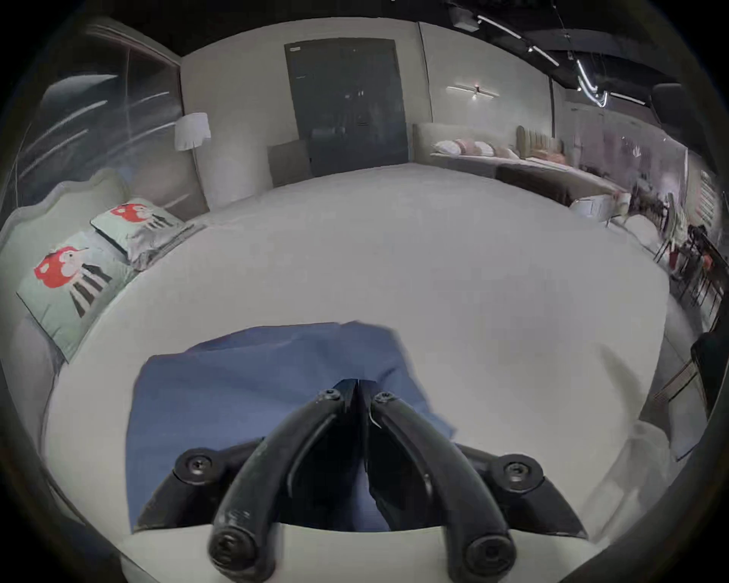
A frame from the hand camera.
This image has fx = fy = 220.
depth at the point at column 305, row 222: 46.2 cm
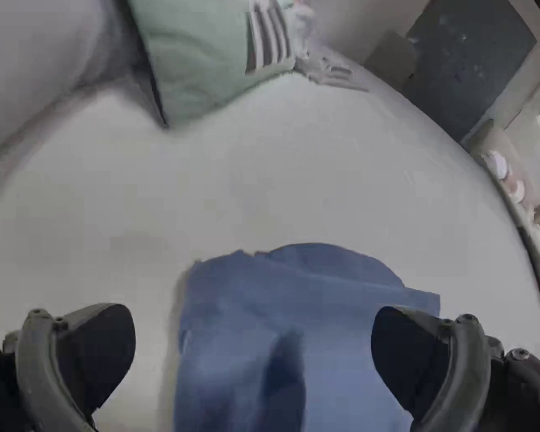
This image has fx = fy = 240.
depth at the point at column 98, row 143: 19.2 cm
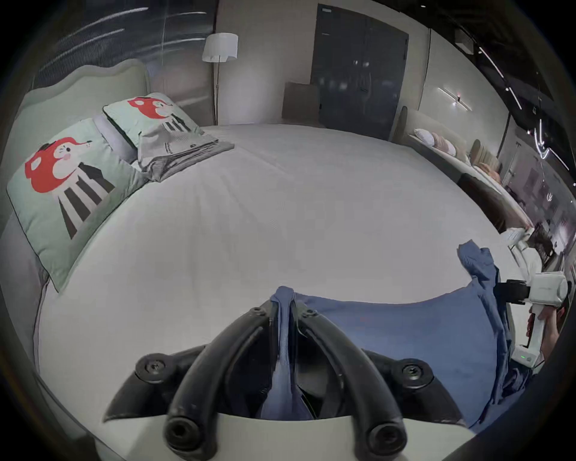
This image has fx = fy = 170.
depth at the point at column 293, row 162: 49.1 cm
